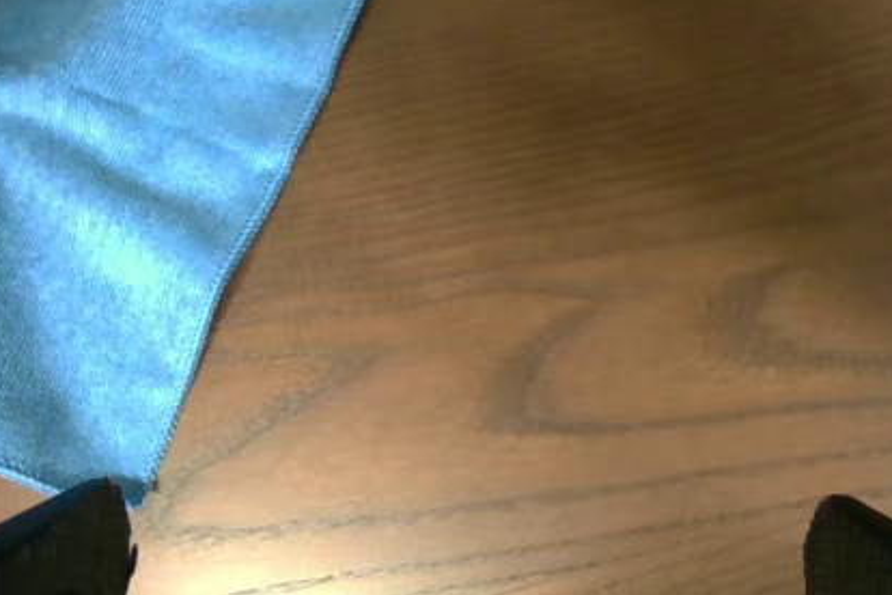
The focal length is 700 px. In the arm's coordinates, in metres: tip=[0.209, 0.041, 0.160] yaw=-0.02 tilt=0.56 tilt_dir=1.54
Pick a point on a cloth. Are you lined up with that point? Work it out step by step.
Cloth: pixel (22, 218)
Going straight down, the gripper lands at: (460, 439)
Error right in the picture: about -0.169 m
Error up in the picture: about 0.082 m
Picture right, in the arm's axes = (cos(yaw), sin(yaw)) = (cos(-0.02), sin(-0.02)) = (1.000, -0.020)
Picture up, in the arm's axes = (-sin(yaw), cos(yaw)) = (0.020, 1.000)
Move = error right * picture right + error up * picture up = -0.169 * (1.000, -0.020) + 0.082 * (0.020, 1.000) = (-0.167, 0.085) m
Target = tip + move = (0.209, 0.041) + (-0.167, 0.085) = (0.042, 0.126) m
Length of the move = sqrt((-0.167)^2 + 0.085^2) = 0.187 m
Lined up (within 0.02 m)? 0.187 >= 0.02, so no
